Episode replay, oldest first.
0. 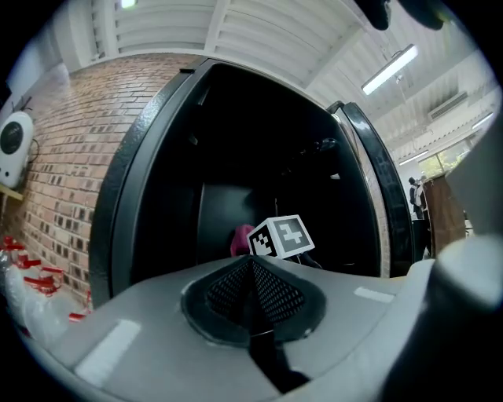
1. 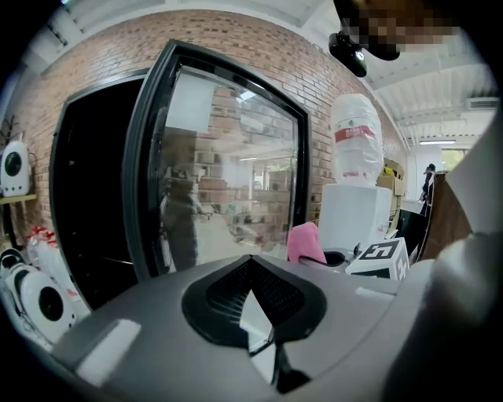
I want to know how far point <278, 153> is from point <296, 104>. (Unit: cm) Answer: 14.4
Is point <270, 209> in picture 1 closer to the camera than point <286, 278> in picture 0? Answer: No
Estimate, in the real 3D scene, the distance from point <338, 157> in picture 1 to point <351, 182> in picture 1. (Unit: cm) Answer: 13.7
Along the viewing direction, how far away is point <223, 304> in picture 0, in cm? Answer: 7.2
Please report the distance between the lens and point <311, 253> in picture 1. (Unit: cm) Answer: 21.1
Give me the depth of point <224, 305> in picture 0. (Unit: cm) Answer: 7.4
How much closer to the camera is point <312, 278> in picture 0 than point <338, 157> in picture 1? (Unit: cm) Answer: 42.8
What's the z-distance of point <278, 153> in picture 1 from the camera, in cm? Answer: 26.7
